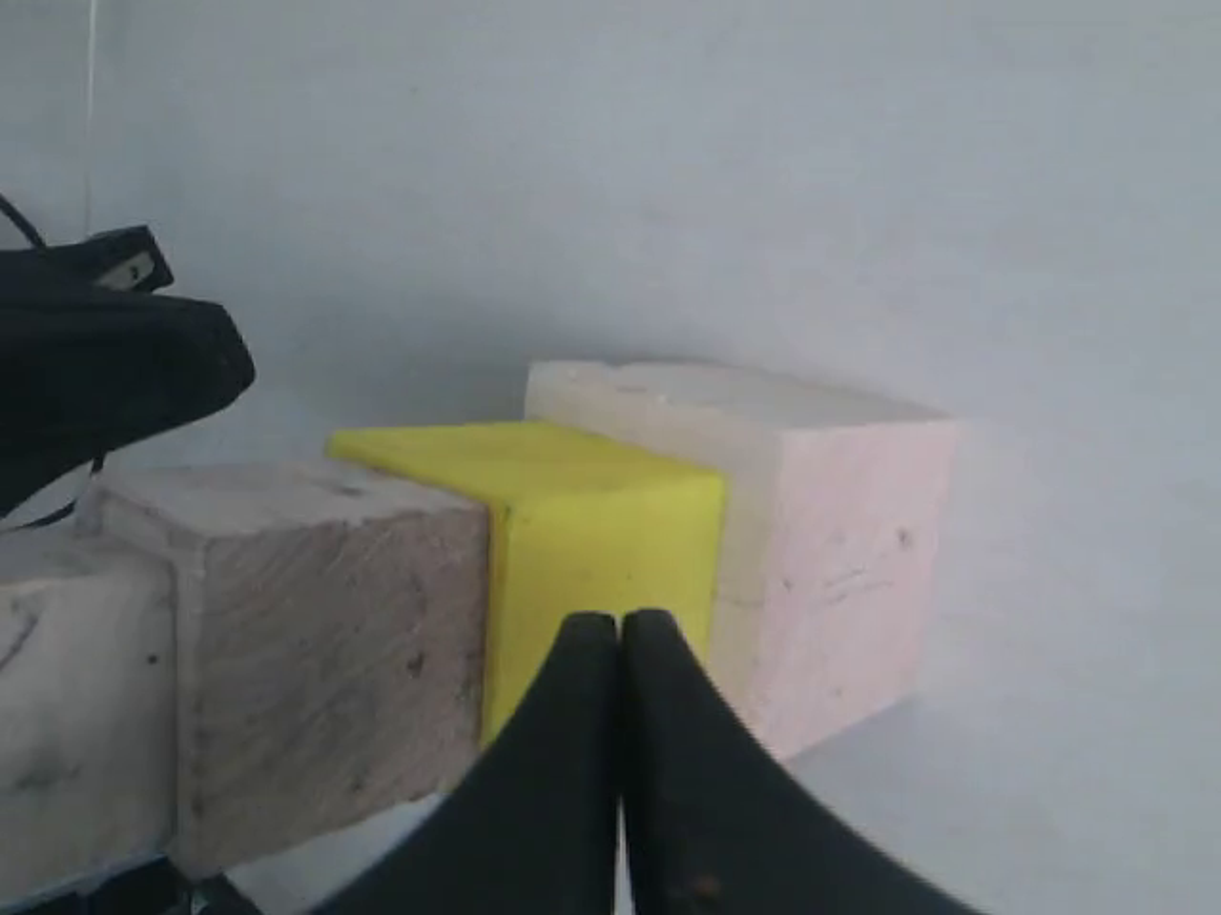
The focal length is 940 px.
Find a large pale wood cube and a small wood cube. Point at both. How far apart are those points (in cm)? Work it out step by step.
Large pale wood cube: pixel (332, 582), depth ≈ 14.0 cm
Small wood cube: pixel (86, 618), depth ≈ 12.1 cm
Offset across the image ≈ 2.6 cm
Depth offset = 14.0 - 12.1 = 1.9 cm
Distance = sqrt(offset across the image^2 + depth offset^2) = sqrt(2.6^2 + 1.9^2) = 3.2 cm
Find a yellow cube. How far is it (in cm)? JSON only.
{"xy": [603, 525], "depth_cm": 17.5}
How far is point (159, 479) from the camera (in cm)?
15.5
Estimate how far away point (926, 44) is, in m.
0.248
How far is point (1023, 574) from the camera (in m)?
0.235
